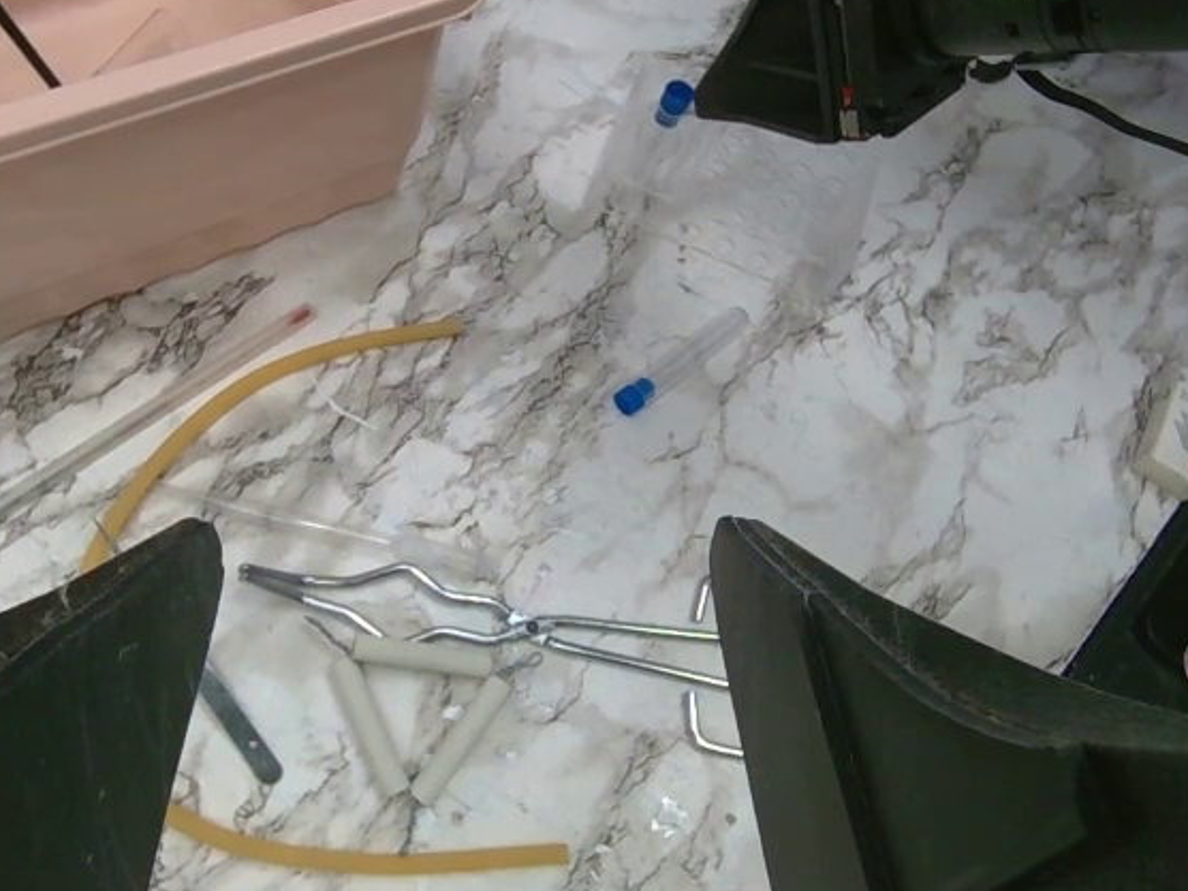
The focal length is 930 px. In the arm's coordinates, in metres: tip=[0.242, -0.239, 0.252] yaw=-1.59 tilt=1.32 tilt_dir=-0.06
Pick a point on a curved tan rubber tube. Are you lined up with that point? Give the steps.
Curved tan rubber tube: pixel (548, 855)
Spot straight below the gripper: (392, 729)
Error right in the image ≈ 0.061 m
Error up in the image ≈ -0.046 m
Image right, in the arm's axes = (cos(yaw), sin(yaw)) = (cos(-1.59), sin(-1.59)) = (-0.019, -1.000)
Image up, in the arm's axes = (-sin(yaw), cos(yaw)) = (1.000, -0.019)
Move = error right * image right + error up * image up = 0.061 * (-0.019, -1.000) + (-0.046) * (1.000, -0.019) = (-0.047, -0.060) m
New position = tip + move = (0.242, -0.239) + (-0.047, -0.060) = (0.195, -0.299) m
Length of the move = sqrt((-0.047)^2 + (-0.060)^2) = 0.076 m
Lined up (within 0.02 m)? 0.076 >= 0.02, so no
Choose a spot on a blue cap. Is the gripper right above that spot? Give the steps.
Blue cap: pixel (635, 396)
Spot straight below the gripper: (392, 729)
Error right in the image ≈ 0.102 m
Error up in the image ≈ 0.146 m
Image right, in the arm's axes = (cos(yaw), sin(yaw)) = (cos(-1.59), sin(-1.59)) = (-0.019, -1.000)
Image up, in the arm's axes = (-sin(yaw), cos(yaw)) = (1.000, -0.019)
Move = error right * image right + error up * image up = 0.102 * (-0.019, -1.000) + 0.146 * (1.000, -0.019) = (0.144, -0.105) m
New position = tip + move = (0.242, -0.239) + (0.144, -0.105) = (0.386, -0.344) m
Length of the move = sqrt(0.144^2 + (-0.105)^2) = 0.178 m
Lined up (within 0.02 m)? 0.178 >= 0.02, so no
